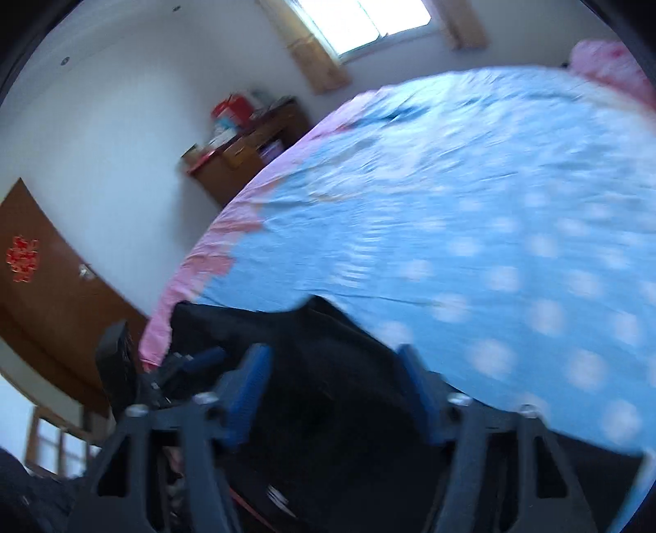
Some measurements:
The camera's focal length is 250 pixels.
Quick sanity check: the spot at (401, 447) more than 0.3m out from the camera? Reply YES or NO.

NO.

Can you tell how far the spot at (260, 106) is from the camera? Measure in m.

2.080

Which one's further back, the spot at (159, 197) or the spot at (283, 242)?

spot at (159, 197)

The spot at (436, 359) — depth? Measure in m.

0.181

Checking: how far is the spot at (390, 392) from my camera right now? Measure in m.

0.182

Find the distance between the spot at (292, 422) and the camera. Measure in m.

0.209

